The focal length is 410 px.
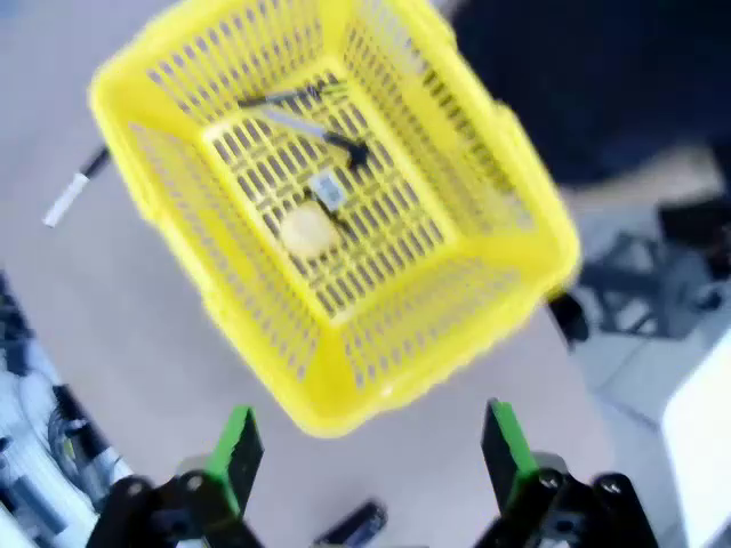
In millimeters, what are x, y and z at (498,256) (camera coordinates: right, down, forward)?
(127, -27, 382)

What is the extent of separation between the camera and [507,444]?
0.109m

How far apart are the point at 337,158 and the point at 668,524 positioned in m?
2.782

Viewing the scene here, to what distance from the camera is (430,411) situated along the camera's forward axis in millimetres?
502

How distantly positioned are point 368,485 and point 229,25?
0.546 metres

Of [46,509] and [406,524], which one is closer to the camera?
[406,524]

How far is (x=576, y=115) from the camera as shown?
1.310ft

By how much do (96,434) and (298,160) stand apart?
0.591 meters

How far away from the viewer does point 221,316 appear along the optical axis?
0.899ft

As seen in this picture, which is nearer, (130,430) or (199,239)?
(199,239)

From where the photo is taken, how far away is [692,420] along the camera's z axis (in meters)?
0.576

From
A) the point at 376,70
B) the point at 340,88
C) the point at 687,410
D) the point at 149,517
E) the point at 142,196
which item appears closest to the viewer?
the point at 149,517

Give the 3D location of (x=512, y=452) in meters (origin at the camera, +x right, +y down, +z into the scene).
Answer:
(0.041, 0.047, 0.105)

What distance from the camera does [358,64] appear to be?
399 millimetres

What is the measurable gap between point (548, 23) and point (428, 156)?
0.671 feet

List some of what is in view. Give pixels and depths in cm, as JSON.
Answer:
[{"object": "basket", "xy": [257, 315], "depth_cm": 31.4}, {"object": "slim dark pen", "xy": [291, 94], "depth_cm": 43.8}, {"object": "small yellow tape measure", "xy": [306, 231], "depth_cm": 43.2}]

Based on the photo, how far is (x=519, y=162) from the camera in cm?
28.9

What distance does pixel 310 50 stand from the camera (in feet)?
1.315
